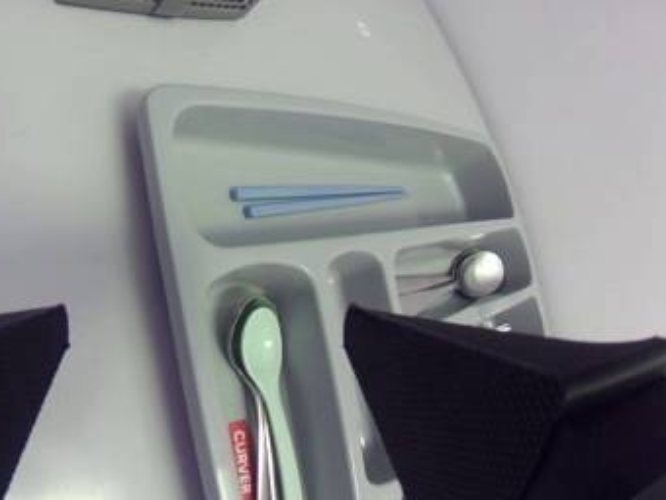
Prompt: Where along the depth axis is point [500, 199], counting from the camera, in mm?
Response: It's about 421mm away.

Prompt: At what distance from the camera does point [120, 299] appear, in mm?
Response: About 180mm.

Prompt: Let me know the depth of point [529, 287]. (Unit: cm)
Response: About 39.5cm from the camera.

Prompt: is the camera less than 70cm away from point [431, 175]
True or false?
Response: True

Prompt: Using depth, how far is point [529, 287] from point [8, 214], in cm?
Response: Roughly 40.8cm in a straight line.

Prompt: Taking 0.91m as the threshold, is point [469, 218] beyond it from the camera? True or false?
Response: False

